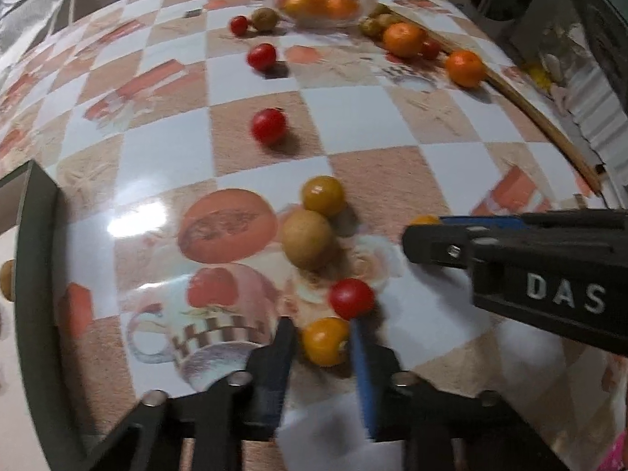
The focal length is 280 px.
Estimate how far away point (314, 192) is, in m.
0.134
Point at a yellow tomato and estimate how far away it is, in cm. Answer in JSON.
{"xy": [326, 336], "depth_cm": 11.2}
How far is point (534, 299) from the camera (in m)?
0.048
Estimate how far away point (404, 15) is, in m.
0.258
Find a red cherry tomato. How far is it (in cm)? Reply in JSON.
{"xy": [351, 297], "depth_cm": 12.1}
